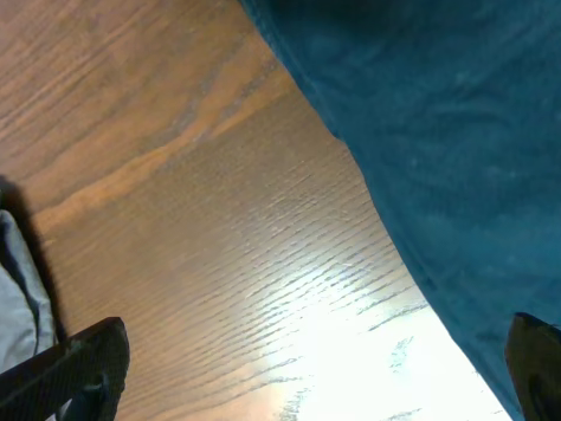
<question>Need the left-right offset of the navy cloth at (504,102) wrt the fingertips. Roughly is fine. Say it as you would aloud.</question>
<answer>Right by eleven centimetres.</answer>
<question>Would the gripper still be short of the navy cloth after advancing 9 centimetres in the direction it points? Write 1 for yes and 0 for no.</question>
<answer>1</answer>
